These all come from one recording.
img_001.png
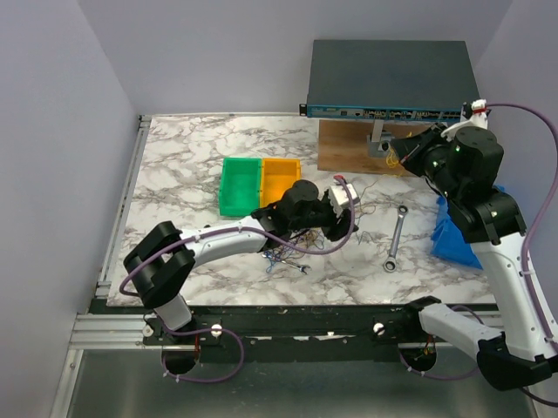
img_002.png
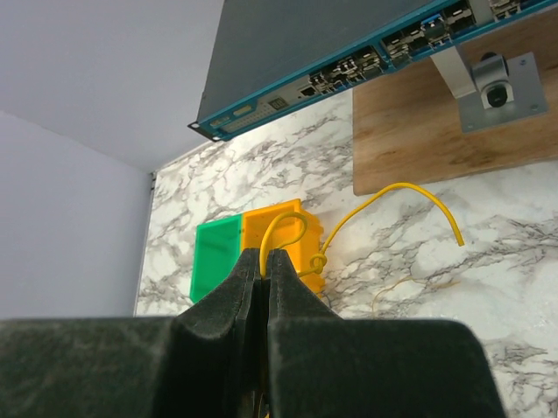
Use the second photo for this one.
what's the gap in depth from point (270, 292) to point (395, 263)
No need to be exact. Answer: 41 centimetres.
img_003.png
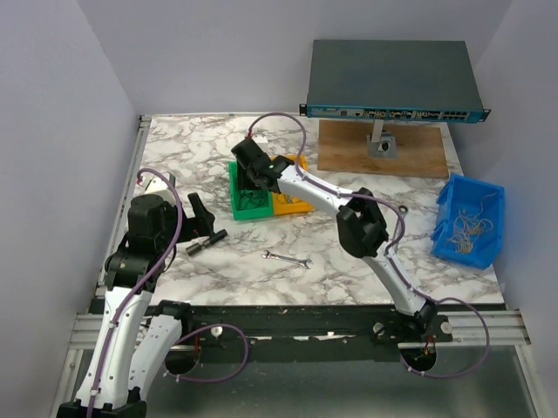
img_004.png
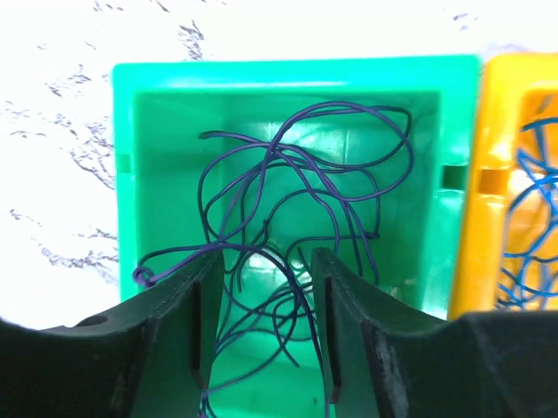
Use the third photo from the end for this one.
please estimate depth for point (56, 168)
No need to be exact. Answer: 84 centimetres.
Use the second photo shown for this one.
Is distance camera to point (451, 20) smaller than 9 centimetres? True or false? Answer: False.
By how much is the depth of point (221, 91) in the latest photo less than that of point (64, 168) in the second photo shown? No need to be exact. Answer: 74 centimetres.
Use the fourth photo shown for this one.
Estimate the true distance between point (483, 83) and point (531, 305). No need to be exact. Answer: 13 centimetres.
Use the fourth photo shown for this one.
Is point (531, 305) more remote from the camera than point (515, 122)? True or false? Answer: True.
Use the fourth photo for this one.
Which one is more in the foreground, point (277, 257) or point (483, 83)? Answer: Point (483, 83).
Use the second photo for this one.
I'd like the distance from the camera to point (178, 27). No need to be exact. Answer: 59 centimetres.
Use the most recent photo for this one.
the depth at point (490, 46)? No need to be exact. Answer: 16 centimetres.
